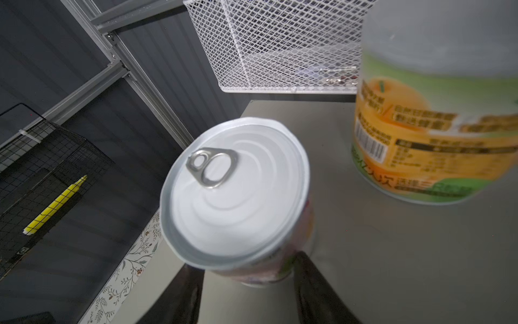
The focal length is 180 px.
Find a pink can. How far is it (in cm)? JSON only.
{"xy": [238, 218], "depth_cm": 7.5}
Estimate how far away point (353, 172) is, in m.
0.133
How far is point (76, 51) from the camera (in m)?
0.457
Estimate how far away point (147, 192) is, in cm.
67.4
